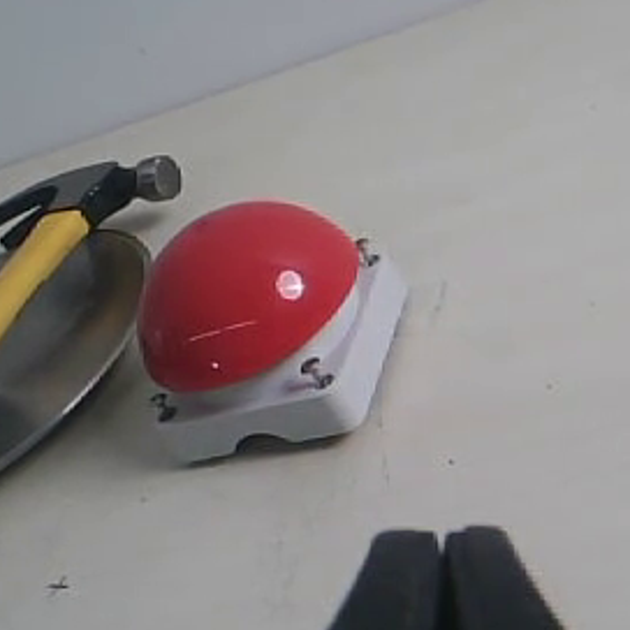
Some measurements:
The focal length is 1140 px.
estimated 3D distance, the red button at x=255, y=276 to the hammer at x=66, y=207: 21.0 centimeters
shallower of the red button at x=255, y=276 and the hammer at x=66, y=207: the red button
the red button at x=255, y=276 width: 8.7 centimeters
